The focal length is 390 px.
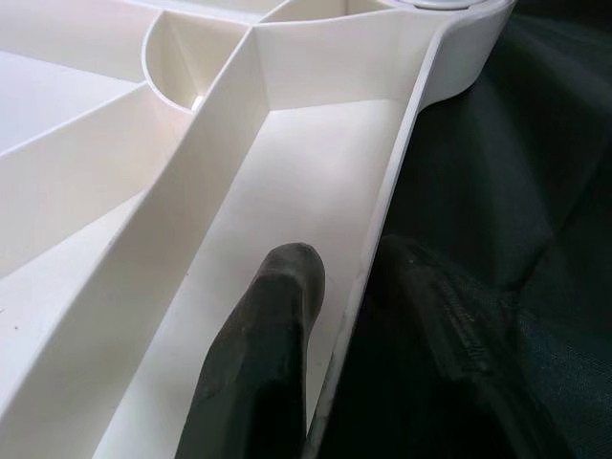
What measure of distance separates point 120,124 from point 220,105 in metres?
0.037

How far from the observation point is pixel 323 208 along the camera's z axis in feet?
0.474

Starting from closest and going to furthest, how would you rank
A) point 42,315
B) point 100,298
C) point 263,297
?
point 263,297 < point 100,298 < point 42,315

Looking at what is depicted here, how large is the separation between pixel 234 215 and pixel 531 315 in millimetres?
105

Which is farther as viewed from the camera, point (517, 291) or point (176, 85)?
point (176, 85)

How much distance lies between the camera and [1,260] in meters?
0.136

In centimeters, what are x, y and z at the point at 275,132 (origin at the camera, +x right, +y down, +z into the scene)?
(-1.5, -4.3, 17.2)

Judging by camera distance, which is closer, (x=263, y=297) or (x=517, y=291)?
(x=263, y=297)

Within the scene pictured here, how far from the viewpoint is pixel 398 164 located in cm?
9.9

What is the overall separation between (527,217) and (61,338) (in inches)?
5.76

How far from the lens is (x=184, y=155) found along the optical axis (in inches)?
4.73

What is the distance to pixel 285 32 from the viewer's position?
0.149 meters

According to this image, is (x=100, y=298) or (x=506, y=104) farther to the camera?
(x=506, y=104)

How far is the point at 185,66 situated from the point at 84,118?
0.176 ft

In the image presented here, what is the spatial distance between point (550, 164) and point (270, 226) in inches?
4.41

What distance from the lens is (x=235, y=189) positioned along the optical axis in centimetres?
15.6

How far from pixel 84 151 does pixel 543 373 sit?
160 millimetres

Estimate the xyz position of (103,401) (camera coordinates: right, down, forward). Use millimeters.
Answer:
(-56, 47, 106)

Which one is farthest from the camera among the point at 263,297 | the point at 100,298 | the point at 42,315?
the point at 42,315

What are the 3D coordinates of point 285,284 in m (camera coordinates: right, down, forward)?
(-0.004, 0.010, 0.071)

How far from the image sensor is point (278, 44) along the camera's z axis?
0.153 meters

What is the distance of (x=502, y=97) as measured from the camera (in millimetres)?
174

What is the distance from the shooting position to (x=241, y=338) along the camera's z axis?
6.3cm
